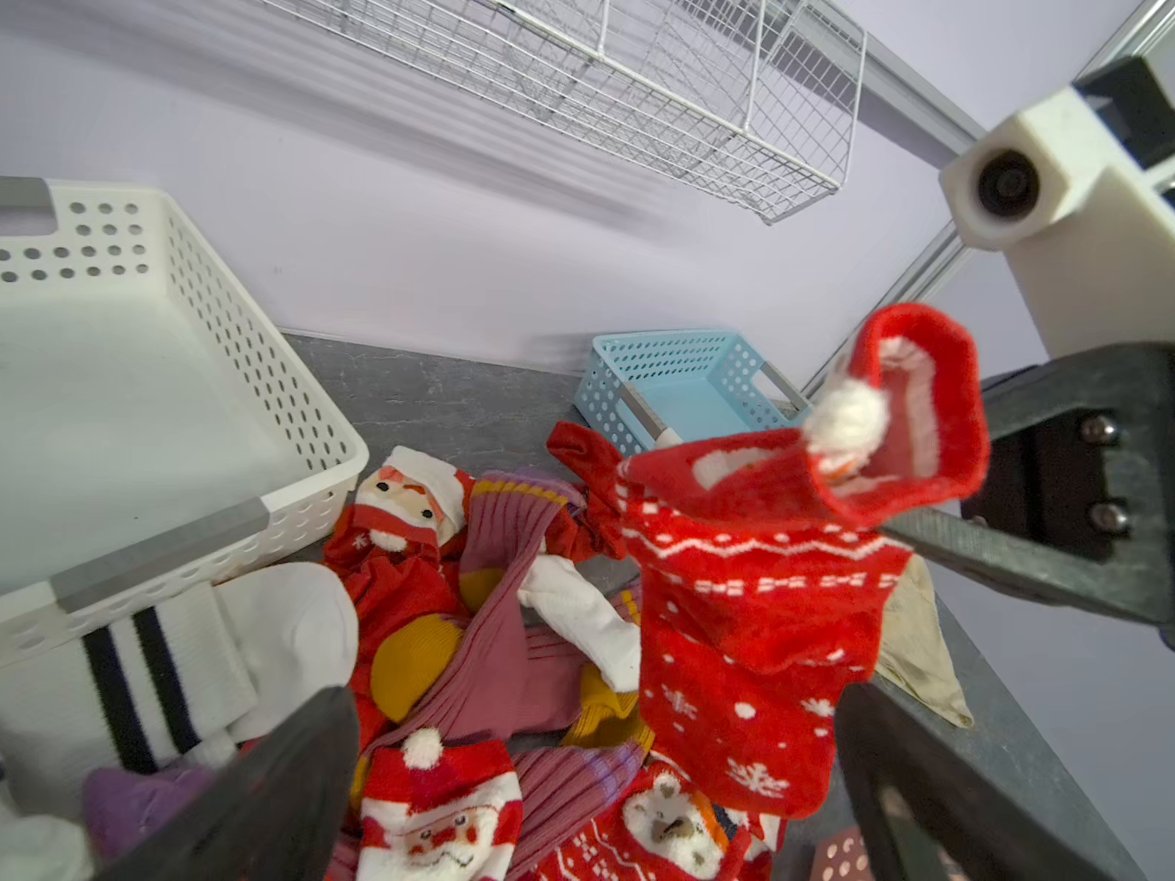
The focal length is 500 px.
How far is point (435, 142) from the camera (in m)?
0.420
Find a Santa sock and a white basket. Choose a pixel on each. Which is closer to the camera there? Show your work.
Santa sock: pixel (443, 812), depth: about 24.4 cm
White basket: pixel (116, 448), depth: about 32.0 cm
Compare the depths: 24.4 < 32.0
Closer: Santa sock
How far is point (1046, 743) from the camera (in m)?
0.537
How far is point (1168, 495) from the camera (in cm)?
10.6
